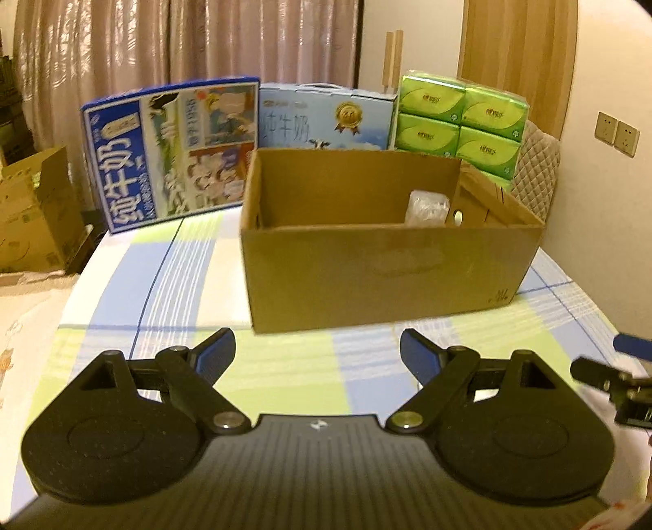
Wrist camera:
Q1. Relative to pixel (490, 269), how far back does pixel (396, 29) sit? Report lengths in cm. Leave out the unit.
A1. 52.1

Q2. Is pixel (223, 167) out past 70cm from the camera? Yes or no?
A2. No.

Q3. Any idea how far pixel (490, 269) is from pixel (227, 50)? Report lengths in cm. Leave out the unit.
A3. 139.4

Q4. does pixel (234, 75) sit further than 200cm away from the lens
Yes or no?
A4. No.

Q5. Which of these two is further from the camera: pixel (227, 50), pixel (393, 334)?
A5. pixel (227, 50)

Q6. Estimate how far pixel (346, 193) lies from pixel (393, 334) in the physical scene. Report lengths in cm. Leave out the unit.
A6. 22.7

